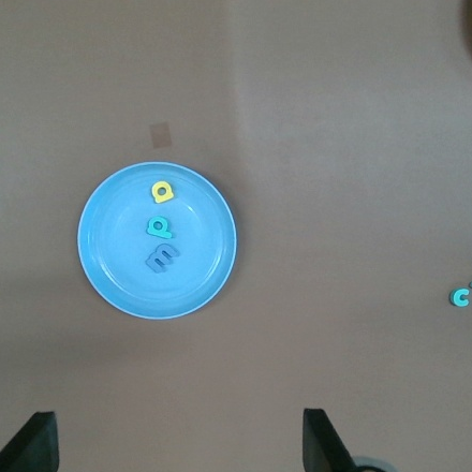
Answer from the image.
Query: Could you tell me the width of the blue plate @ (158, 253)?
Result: 19.6 centimetres
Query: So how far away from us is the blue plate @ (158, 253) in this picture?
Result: 53.5 centimetres
